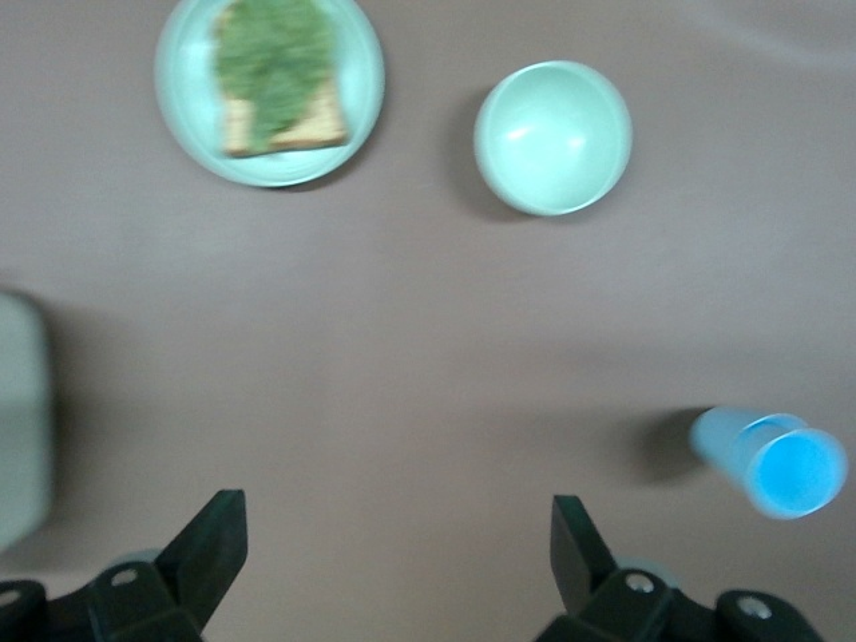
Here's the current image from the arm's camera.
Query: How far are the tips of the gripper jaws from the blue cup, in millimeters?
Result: 448 millimetres.
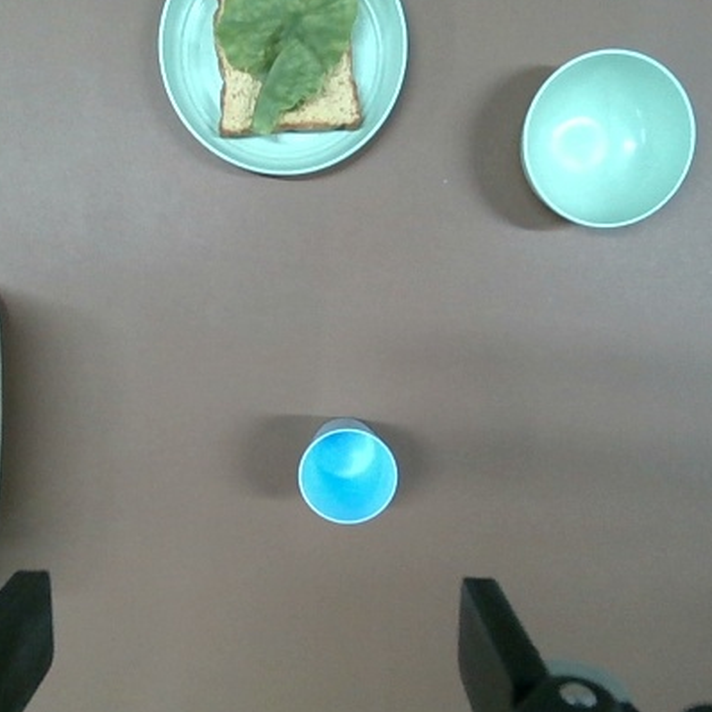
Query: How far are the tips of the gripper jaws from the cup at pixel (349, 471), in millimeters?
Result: 445 millimetres.
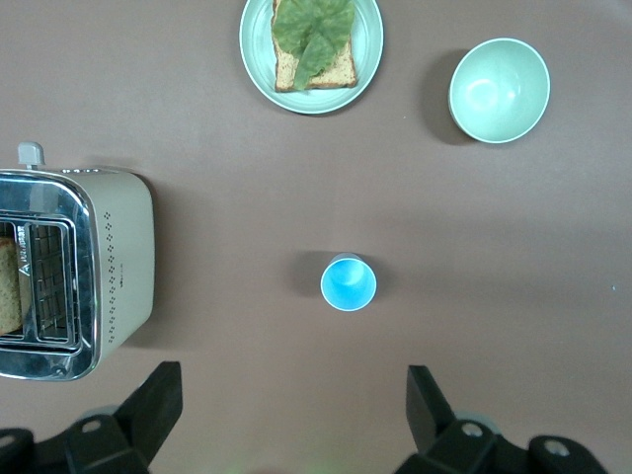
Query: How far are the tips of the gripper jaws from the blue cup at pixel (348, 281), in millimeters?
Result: 436 millimetres.
